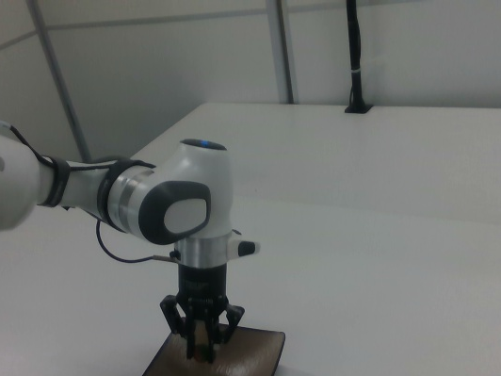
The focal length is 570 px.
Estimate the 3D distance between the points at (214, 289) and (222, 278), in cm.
2.2
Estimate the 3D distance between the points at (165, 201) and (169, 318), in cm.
25.9
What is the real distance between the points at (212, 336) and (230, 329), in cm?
3.5
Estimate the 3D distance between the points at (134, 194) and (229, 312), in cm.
26.0
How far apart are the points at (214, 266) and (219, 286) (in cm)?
3.5
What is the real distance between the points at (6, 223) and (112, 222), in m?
0.210
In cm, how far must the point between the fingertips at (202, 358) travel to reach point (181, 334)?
5.5
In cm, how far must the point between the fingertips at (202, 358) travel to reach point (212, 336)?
5.8
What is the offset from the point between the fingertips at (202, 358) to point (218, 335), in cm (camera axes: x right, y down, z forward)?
2.7, -4.4, -2.9
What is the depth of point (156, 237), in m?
0.748
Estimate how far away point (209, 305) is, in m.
0.885
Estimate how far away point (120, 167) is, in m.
0.788
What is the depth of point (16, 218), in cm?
59.6
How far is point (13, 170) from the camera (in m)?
0.576
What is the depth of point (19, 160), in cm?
58.5
